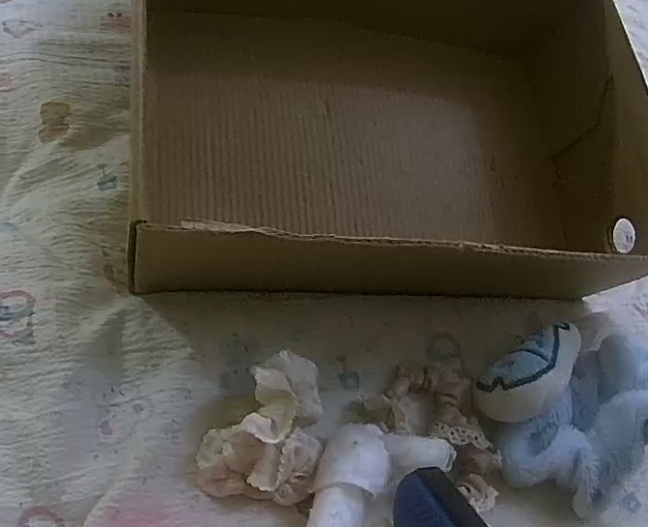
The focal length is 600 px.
Operator: How far is the spot at [482, 64] from where the picture was taken?
Robot: It's 15.7 in away.
Operator: Given the spot at [582, 85] and the spot at [198, 328], return the one closer to the camera.
Robot: the spot at [198, 328]
Operator: How far from the spot at [138, 448] is the spot at [569, 40]?
Robot: It comes to 14.2 in.
